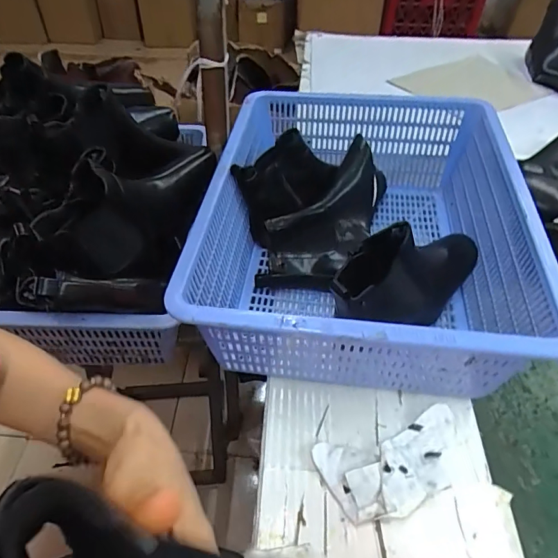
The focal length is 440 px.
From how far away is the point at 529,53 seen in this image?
1.139 m

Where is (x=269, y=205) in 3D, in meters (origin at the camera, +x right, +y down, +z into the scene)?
(-0.016, -0.106, 0.648)

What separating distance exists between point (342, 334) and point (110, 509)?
23.6 centimetres

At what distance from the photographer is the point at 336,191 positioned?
24.89 inches

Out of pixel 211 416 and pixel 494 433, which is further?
pixel 211 416

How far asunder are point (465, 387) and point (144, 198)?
429 millimetres

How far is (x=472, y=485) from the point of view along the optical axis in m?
0.435

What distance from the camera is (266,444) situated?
474 mm

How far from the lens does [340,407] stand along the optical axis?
50.5 centimetres

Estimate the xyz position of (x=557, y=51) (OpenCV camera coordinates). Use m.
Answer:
(0.644, -0.526, 1.069)

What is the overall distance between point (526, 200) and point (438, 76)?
0.730 metres

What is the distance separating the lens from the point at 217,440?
127.7 centimetres

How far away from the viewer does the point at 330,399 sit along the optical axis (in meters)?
0.512

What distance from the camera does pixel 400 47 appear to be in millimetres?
1262

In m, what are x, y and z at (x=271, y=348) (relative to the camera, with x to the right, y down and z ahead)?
(-0.009, 0.073, 0.457)

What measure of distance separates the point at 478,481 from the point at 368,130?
532 millimetres

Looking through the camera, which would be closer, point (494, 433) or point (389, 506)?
point (389, 506)

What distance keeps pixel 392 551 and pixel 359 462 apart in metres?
0.081

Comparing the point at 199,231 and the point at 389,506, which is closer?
the point at 389,506

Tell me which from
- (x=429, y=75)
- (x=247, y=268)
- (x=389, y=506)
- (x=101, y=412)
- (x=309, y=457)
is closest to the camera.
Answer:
(x=101, y=412)

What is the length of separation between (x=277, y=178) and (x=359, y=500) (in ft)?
1.352

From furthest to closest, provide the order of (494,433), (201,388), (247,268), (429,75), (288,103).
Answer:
(201,388)
(429,75)
(288,103)
(247,268)
(494,433)

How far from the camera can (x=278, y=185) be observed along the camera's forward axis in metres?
0.627
